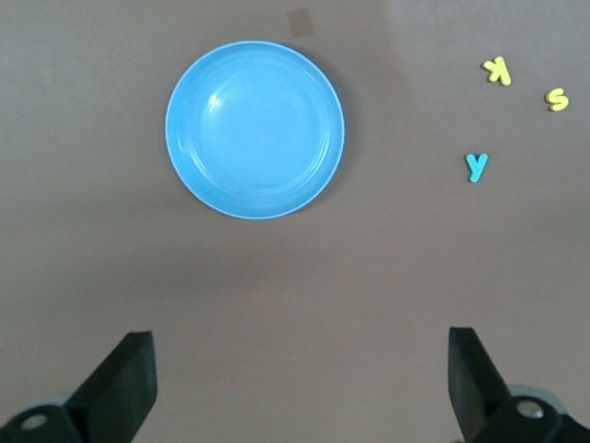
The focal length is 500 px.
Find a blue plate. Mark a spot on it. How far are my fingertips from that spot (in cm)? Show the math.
Where the fingertips would meet: at (304, 339), depth ≈ 16.4 cm
Blue plate: at (256, 127), depth ≈ 56.6 cm
Forward = object depth − fingertip depth = 56.6 − 16.4 = 40.2 cm
Right of the fingertips ≈ -8.0 cm
Down from the fingertips ≈ -9.0 cm
Distance = √(forward² + right² + down²) = √(40.2² + (-8.0)² + (-9.0)²) = 42.0 cm
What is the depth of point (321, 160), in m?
0.566
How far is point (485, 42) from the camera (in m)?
0.557
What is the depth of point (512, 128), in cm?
56.8
